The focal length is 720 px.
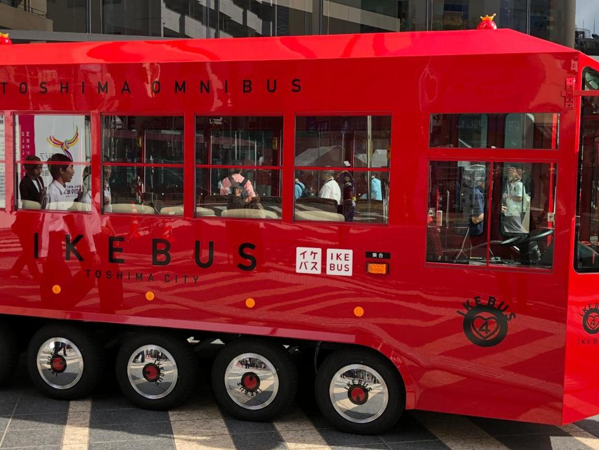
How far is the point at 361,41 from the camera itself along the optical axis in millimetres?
5315

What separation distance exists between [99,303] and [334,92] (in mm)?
2503

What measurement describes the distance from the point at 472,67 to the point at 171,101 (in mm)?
2243

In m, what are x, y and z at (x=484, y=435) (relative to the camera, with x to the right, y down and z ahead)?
(1.41, 1.61, 5.62)

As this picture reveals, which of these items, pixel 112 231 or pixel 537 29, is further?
pixel 537 29

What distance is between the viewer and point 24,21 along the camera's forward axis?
1281cm

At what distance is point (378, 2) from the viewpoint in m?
14.2

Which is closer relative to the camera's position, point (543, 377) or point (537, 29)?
point (543, 377)

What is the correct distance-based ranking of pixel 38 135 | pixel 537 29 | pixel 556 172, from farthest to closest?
pixel 537 29, pixel 38 135, pixel 556 172

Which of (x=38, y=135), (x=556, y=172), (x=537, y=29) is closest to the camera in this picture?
(x=556, y=172)

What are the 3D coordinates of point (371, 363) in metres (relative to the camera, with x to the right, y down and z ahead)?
(0.52, 1.01, 5.33)

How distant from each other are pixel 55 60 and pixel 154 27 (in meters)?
8.04

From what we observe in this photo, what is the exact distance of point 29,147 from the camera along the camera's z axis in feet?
19.0

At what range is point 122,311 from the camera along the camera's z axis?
573 cm

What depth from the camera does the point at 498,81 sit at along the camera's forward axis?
16.3ft

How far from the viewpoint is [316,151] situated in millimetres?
5285

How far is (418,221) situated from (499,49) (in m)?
1.29

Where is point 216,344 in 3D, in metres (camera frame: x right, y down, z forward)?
(-0.72, 1.02, 6.18)

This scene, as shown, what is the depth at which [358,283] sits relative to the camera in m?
5.25

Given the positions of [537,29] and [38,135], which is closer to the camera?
[38,135]

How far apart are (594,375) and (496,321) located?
849 millimetres

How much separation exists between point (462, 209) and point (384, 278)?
0.73 m

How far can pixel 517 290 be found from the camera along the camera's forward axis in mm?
5007
